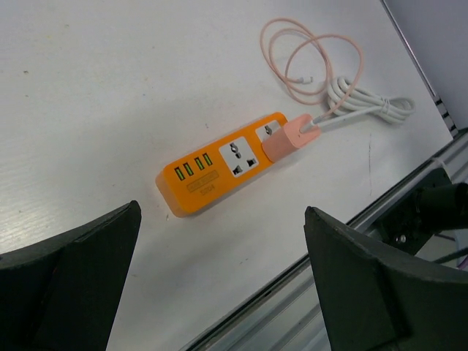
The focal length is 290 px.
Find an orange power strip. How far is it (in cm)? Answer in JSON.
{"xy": [194, 180], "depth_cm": 26.3}
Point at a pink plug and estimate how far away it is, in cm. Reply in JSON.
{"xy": [288, 139], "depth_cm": 26.7}
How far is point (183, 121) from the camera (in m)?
0.306
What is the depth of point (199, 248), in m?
0.279
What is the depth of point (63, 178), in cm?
24.4
